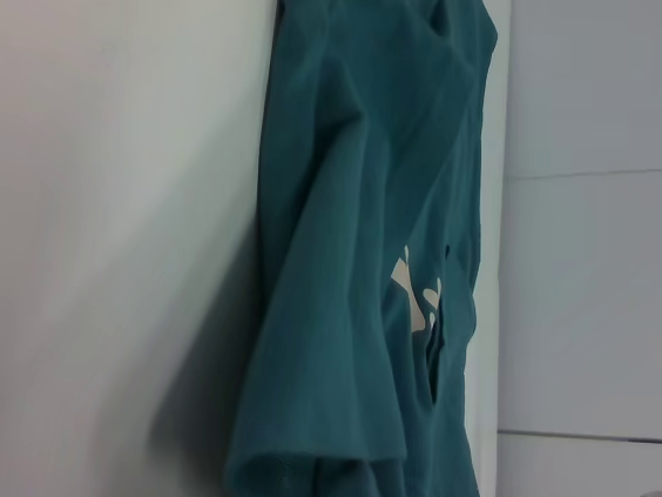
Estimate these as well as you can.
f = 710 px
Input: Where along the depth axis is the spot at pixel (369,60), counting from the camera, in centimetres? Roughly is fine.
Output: approx. 29 centimetres
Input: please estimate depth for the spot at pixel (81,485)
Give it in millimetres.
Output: approx. 143 millimetres
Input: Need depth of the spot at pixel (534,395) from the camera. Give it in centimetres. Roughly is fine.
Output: approx. 94 centimetres
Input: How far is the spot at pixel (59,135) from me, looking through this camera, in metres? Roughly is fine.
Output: approx. 0.14 metres
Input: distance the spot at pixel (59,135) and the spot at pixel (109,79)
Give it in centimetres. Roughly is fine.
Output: approx. 2 centimetres
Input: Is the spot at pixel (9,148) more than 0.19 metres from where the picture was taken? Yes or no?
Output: no
